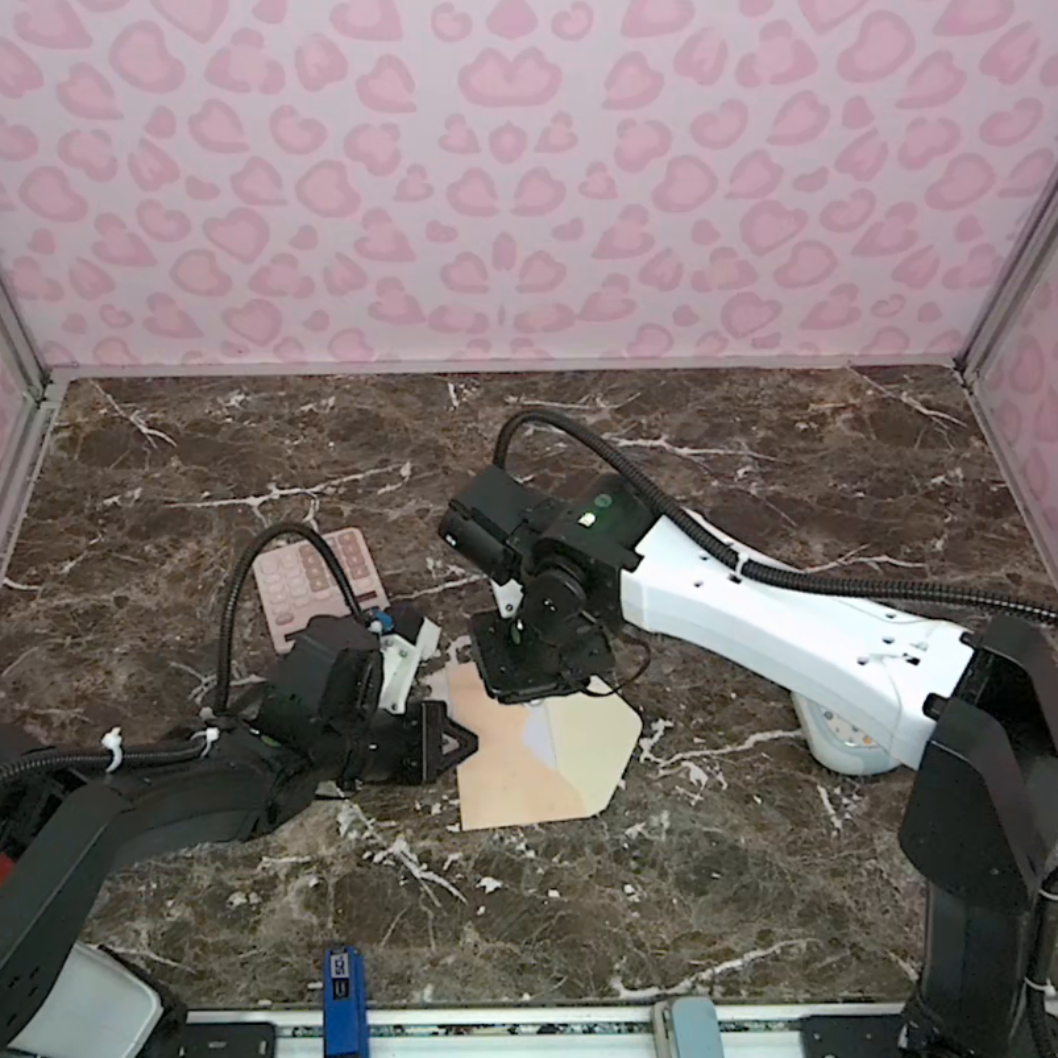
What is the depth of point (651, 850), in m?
0.857
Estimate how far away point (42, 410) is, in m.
1.223
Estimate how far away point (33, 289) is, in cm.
117.2
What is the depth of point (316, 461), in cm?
114.3
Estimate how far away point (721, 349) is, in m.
1.261
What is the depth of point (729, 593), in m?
0.542
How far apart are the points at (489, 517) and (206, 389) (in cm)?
67.1
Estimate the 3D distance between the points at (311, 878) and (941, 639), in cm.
57.4
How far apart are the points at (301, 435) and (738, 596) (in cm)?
72.3
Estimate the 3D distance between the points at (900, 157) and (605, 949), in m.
0.844
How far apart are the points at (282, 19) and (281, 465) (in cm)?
47.4
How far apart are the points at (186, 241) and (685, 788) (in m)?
0.786
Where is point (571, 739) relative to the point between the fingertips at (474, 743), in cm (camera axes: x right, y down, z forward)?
9.0, 0.8, 3.9
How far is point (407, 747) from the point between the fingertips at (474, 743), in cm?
10.3
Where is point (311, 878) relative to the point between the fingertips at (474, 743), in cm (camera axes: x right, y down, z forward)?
-14.1, 10.5, -3.3
